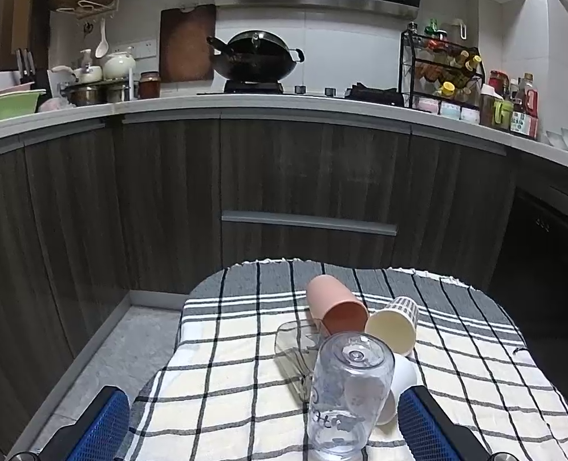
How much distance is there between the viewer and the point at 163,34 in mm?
1442

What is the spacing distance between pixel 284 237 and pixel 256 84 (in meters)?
0.588

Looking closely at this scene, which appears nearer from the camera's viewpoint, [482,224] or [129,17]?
[482,224]

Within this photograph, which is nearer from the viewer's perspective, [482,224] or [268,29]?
[482,224]

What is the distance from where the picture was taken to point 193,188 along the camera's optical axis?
114.8 centimetres

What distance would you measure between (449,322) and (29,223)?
0.944 metres

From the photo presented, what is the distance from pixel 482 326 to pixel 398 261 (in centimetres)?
65.6

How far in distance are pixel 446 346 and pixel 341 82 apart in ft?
4.424

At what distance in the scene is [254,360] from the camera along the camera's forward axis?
0.428 metres

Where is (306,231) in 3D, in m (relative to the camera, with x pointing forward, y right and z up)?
(1.170, 0.075, -0.001)

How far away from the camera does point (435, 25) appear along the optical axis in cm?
128.6

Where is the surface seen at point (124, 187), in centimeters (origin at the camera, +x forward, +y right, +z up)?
(115.8, -56.2, 17.0)

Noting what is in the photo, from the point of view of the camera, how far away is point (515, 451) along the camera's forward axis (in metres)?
0.284

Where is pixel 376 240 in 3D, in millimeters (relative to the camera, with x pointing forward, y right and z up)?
(1164, 314, -27)

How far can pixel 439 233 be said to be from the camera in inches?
44.70

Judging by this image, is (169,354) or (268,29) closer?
(169,354)

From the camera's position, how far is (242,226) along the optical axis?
3.878 feet

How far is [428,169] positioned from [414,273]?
501 mm

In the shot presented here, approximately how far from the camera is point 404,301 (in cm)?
48.8

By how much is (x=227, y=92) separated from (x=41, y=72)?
2.707 feet

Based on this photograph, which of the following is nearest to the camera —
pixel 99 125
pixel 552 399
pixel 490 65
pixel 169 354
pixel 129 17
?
pixel 552 399

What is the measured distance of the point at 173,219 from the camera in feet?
3.909

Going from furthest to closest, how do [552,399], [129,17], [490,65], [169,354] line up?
[129,17]
[490,65]
[169,354]
[552,399]
